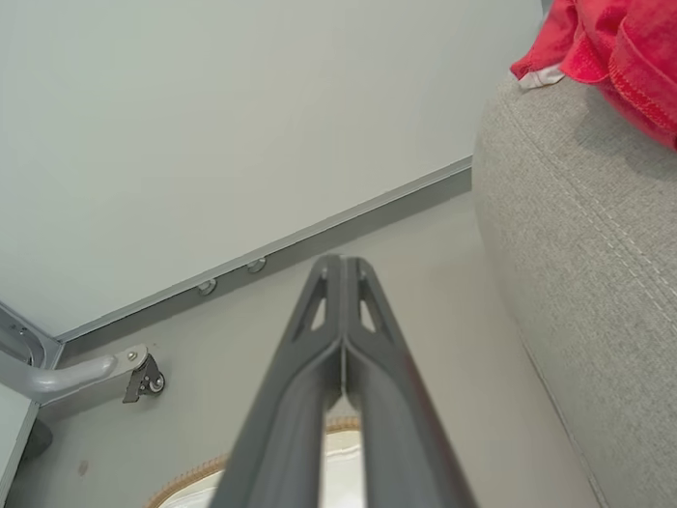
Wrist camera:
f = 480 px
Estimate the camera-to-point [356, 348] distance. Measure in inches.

3.0

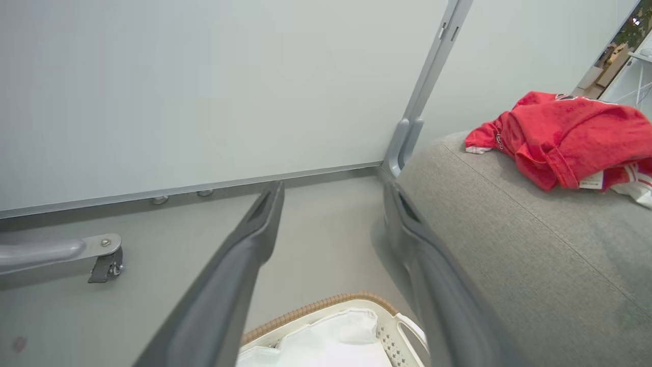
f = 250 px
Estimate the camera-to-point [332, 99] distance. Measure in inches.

23.9

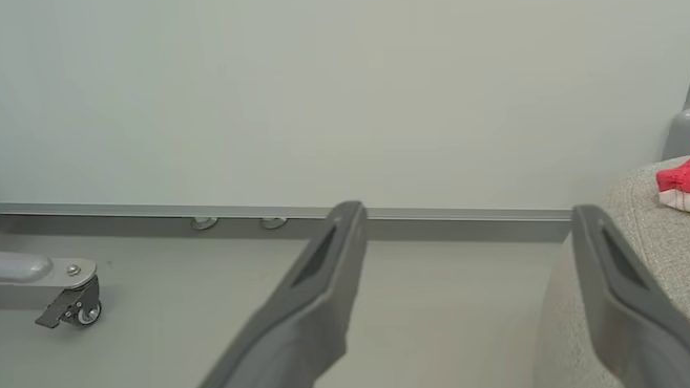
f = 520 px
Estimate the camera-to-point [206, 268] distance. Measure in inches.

30.9

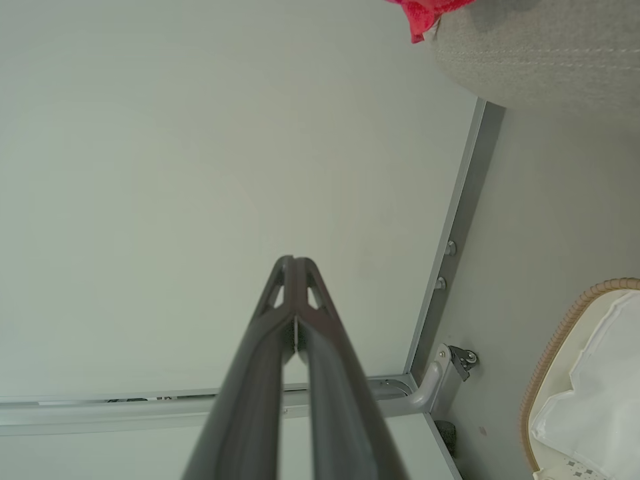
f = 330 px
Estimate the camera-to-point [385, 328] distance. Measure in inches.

34.8

